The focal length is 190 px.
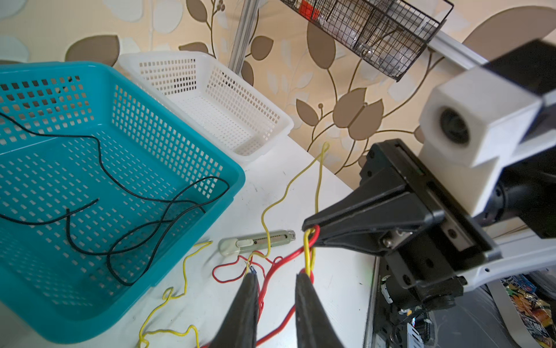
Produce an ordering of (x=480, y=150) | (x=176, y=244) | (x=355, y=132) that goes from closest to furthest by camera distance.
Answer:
(x=480, y=150), (x=176, y=244), (x=355, y=132)

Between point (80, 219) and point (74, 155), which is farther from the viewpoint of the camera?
point (74, 155)

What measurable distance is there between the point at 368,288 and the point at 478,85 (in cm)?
45.7

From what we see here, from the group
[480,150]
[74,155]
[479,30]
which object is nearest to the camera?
[480,150]

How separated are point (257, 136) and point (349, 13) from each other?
0.36 meters

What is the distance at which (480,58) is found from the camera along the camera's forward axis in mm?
423

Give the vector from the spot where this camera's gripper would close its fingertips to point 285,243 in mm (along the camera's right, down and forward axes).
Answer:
(18, 87, 313)

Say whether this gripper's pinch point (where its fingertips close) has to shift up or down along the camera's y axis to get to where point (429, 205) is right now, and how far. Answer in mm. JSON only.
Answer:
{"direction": "up", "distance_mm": 31}

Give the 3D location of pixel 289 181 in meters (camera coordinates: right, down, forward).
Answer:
(0.033, 0.020, 0.543)

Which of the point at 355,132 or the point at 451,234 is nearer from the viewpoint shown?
the point at 451,234

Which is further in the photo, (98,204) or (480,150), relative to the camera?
(98,204)

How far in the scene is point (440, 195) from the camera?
0.14m

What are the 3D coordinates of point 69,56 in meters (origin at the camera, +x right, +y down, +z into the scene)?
(-0.396, -0.208, 0.368)

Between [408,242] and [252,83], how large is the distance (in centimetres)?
74.5

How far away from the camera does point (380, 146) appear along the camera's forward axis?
163 mm

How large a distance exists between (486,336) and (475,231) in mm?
646

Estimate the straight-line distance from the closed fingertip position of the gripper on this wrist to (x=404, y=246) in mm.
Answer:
122

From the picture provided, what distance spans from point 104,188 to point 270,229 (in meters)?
0.30

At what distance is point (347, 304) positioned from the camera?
0.39 meters

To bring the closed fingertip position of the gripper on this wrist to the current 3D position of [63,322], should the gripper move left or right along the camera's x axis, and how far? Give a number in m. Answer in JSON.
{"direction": "left", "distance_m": 0.169}

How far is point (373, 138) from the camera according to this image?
2.055 feet

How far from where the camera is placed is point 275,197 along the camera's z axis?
1.584 ft

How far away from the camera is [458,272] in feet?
0.42

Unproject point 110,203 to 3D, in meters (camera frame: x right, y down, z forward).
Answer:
(-0.271, 0.045, 0.313)

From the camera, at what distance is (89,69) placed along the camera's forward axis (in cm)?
33.8

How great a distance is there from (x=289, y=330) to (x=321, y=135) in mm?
556

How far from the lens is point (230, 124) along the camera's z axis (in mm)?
576
